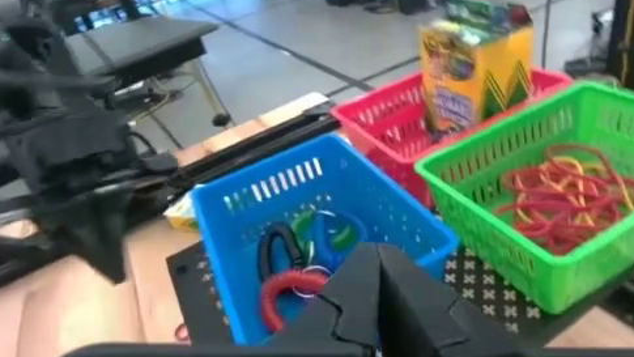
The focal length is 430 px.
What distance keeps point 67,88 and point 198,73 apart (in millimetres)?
1016

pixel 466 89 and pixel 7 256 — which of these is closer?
pixel 466 89

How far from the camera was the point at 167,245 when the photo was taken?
58.7 centimetres

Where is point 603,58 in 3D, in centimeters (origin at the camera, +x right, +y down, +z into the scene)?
(170.3, -71.6, 241.6)

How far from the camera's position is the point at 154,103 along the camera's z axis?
3.612 metres

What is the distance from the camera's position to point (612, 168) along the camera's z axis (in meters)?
0.284

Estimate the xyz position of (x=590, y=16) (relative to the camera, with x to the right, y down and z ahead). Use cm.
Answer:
(208.8, -123.9, 311.5)

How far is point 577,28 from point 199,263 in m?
3.529

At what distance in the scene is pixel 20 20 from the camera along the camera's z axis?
356 millimetres

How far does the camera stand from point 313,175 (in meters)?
0.323

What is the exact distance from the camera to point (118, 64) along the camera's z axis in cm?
94.3

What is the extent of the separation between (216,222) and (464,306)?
247 millimetres

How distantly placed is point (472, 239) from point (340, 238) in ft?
0.278

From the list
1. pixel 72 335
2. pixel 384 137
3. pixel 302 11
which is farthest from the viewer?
pixel 302 11

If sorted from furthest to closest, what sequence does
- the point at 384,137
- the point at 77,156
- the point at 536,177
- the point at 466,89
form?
the point at 384,137 → the point at 77,156 → the point at 466,89 → the point at 536,177

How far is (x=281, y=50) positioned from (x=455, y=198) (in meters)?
4.154

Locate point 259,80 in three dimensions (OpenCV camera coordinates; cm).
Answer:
(-47.5, -82.1, 360.9)

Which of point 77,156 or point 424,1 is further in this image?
point 424,1

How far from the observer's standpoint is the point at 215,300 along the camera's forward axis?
0.288 metres

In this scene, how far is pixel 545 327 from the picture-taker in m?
0.210

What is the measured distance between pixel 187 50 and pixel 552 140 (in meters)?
0.913

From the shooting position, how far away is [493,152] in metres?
0.277
